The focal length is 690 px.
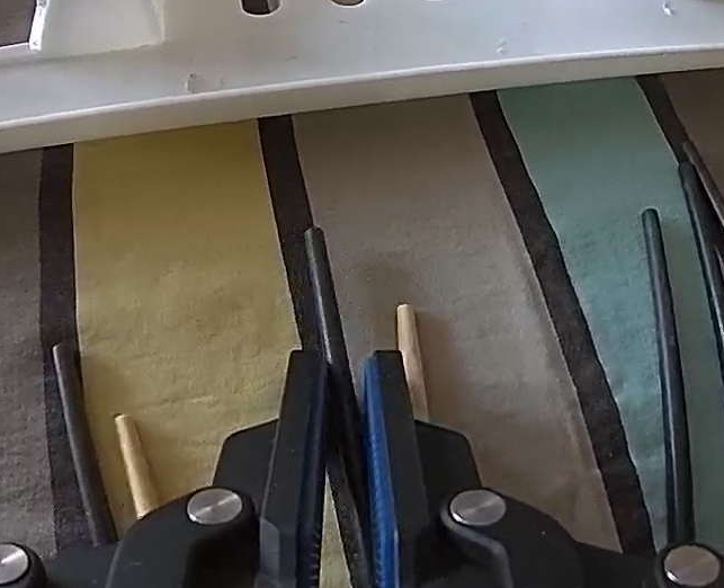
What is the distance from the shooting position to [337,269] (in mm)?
144

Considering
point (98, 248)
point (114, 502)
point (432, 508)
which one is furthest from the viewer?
point (98, 248)

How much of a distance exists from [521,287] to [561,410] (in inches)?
1.10

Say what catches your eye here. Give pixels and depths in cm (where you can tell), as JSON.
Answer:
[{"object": "wooden chopstick", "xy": [412, 350]}, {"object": "black chopstick", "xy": [321, 293], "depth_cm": 14.0}, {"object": "white dish rack", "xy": [244, 79], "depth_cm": 15.0}]

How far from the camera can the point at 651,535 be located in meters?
0.126

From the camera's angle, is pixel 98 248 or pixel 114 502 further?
pixel 98 248

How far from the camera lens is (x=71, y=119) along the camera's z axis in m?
0.135

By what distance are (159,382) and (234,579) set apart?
0.061 meters

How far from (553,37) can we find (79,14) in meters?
0.118

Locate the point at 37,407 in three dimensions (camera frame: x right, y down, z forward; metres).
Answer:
(-0.063, 0.024, 0.124)

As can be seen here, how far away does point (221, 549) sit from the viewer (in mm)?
78

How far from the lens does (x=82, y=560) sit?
0.249 ft

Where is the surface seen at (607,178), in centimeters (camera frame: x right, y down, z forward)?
(6.0, -2.7, 16.1)

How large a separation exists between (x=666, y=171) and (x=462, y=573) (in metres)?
0.126

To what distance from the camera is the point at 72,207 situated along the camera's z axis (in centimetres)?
14.3

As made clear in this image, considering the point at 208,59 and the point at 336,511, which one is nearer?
the point at 336,511

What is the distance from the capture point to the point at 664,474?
0.131 metres

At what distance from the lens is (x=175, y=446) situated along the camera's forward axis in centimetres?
12.5
